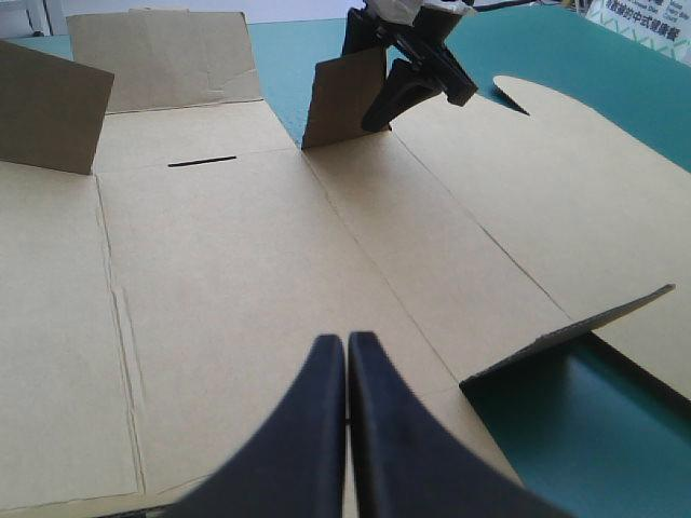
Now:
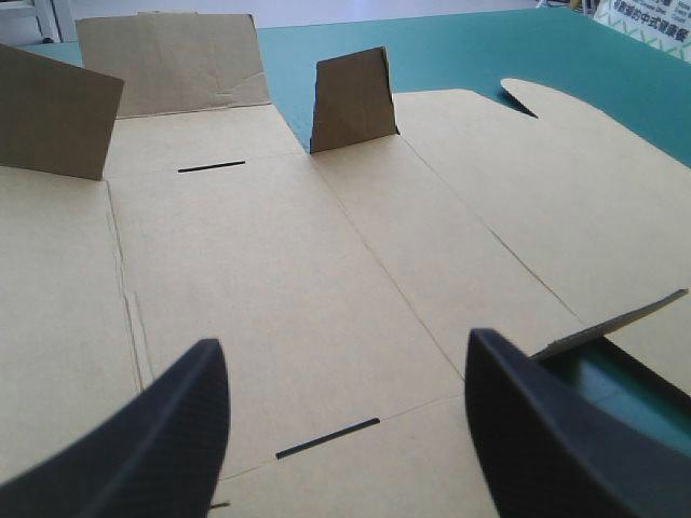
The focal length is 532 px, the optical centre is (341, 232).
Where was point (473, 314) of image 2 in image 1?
[462, 310]
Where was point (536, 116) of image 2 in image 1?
[527, 113]
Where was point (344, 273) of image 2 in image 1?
[335, 269]
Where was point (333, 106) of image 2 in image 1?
[324, 102]
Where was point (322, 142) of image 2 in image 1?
[314, 139]
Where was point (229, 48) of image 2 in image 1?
[221, 43]
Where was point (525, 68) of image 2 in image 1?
[517, 66]
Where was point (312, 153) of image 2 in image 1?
[304, 149]
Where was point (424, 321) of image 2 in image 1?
[414, 316]
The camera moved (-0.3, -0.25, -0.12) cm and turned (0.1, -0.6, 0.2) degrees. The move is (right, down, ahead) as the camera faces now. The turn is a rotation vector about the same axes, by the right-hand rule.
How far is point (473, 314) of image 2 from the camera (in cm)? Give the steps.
In image 1: (462, 310)
Lens distortion: small
Without the rotation = (462, 310) rotated by (-0.1, 0.6, -0.2) degrees = (468, 311)
Shift in x = 468 - 473 = -5 px, too small to triangulate
Depth ≈ 37.0 cm
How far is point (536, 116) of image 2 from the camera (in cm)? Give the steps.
In image 1: (527, 113)
Lens distortion: small
Without the rotation = (527, 113) rotated by (-0.1, 0.6, -0.2) degrees = (533, 113)
Shift in x = 533 - 536 = -3 px, too small to triangulate
Depth ≈ 62.6 cm
